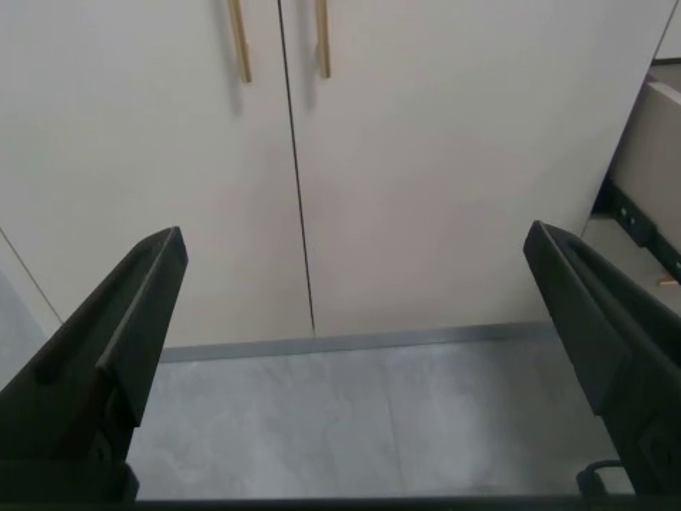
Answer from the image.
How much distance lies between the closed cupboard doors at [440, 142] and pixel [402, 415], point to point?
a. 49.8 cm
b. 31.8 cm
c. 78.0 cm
a
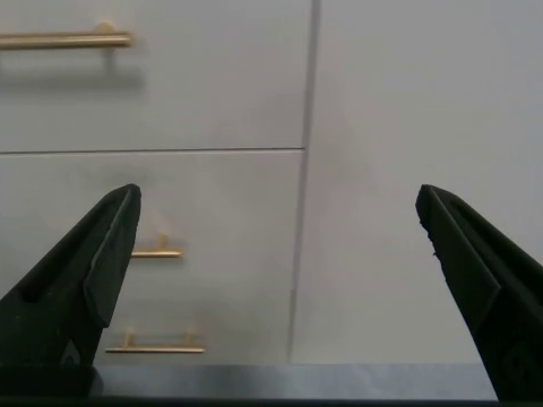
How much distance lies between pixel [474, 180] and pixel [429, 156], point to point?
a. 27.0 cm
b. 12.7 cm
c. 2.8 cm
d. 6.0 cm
d
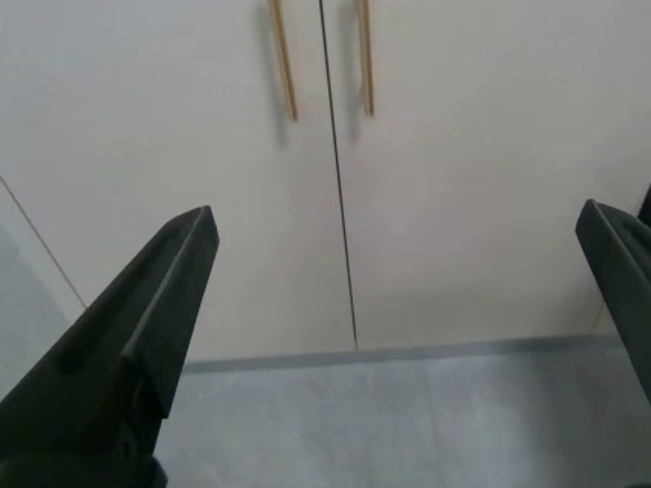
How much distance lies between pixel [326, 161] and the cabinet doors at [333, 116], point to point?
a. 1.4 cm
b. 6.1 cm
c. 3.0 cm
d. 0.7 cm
b
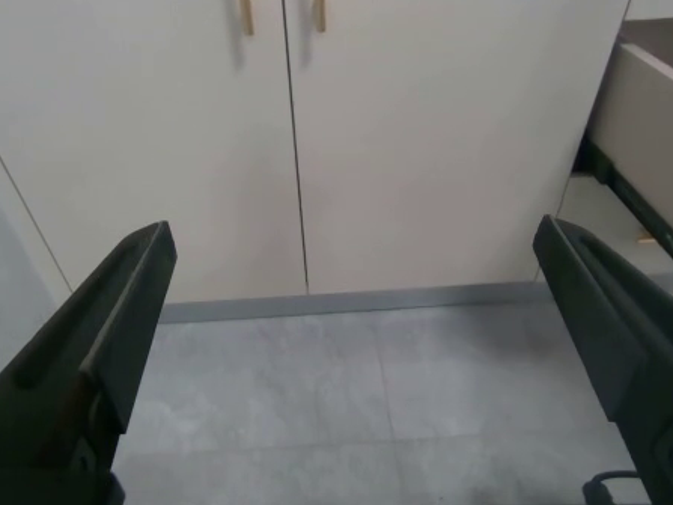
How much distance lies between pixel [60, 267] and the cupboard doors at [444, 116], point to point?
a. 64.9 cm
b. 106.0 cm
a
